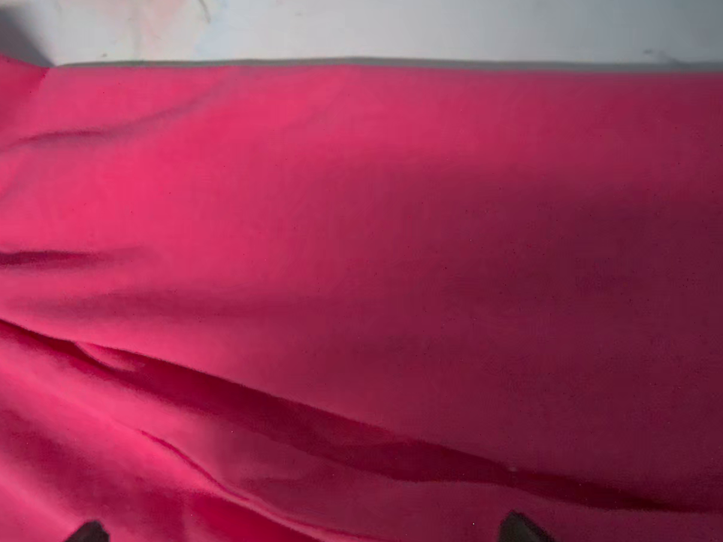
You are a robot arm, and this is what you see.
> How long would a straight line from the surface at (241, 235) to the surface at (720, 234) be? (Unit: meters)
0.128 m
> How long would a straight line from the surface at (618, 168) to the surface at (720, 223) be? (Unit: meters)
0.025 m
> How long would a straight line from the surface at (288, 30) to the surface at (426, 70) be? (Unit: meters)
0.052 m
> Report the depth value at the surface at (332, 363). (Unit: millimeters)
123 mm
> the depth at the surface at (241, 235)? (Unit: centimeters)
13.1 cm
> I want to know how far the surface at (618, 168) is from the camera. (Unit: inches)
4.7 in
